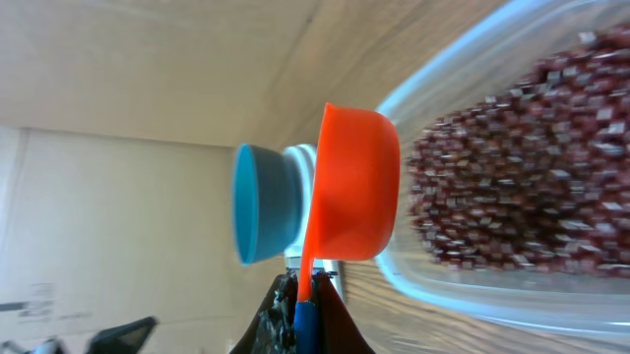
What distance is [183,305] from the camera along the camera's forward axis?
1.09 metres

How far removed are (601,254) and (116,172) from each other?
1198 mm

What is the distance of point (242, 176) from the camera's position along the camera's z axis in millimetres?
506

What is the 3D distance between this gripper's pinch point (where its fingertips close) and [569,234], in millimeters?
118

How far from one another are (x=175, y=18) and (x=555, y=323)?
1.915 ft

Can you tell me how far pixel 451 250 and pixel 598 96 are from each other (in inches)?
3.96

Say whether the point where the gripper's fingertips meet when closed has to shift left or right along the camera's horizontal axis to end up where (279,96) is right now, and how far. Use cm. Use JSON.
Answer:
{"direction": "left", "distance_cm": 6.9}

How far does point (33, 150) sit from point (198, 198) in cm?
50.1

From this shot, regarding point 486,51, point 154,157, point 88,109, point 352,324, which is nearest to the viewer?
point 352,324

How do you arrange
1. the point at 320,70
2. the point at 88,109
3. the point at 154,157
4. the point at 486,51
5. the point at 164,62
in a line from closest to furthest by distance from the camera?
the point at 486,51 → the point at 320,70 → the point at 164,62 → the point at 88,109 → the point at 154,157

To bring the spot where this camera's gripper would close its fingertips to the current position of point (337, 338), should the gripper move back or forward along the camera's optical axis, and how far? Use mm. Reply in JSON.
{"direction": "back", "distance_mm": 36}

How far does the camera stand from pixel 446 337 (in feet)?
0.78

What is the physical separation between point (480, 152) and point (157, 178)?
3.678 ft

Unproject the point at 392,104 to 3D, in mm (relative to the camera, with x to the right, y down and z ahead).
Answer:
(47, -41, 187)

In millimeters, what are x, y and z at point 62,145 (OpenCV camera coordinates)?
(-785, -96, 995)

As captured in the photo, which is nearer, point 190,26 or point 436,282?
point 436,282

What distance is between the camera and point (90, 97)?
2.440 ft

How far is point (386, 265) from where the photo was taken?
186mm

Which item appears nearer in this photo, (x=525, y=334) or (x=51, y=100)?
(x=525, y=334)

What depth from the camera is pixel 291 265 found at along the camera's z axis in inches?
19.65

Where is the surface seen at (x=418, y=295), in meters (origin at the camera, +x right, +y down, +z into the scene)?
(0.056, 0.063, 0.167)

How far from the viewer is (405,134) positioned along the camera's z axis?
0.667 feet

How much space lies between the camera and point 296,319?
68mm

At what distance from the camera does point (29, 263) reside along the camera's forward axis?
93.5cm

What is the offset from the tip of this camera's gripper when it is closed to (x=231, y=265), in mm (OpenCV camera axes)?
(-285, 286, 1036)

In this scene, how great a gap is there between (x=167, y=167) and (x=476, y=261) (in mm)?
1121

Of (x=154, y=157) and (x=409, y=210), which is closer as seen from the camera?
(x=409, y=210)
